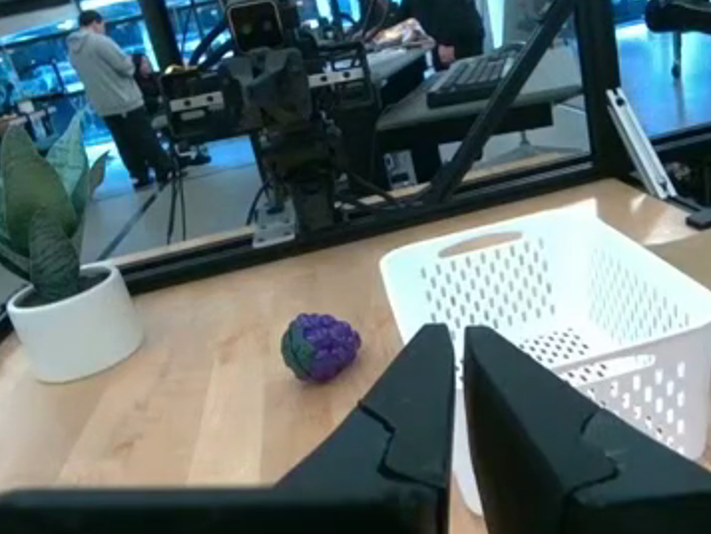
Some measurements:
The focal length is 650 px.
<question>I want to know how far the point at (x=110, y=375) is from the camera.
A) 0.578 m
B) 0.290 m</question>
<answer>A</answer>
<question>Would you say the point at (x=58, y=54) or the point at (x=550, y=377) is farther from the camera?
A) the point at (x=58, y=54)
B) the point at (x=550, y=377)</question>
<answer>A</answer>
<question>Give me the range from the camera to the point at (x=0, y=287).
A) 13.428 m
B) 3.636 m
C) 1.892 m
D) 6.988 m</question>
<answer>B</answer>
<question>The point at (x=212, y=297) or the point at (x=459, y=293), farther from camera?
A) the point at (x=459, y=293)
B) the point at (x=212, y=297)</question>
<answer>B</answer>
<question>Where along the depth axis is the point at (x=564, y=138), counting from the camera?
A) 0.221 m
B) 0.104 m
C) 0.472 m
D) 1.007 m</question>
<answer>D</answer>
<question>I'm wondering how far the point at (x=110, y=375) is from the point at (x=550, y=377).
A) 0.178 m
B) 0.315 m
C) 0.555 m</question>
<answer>C</answer>
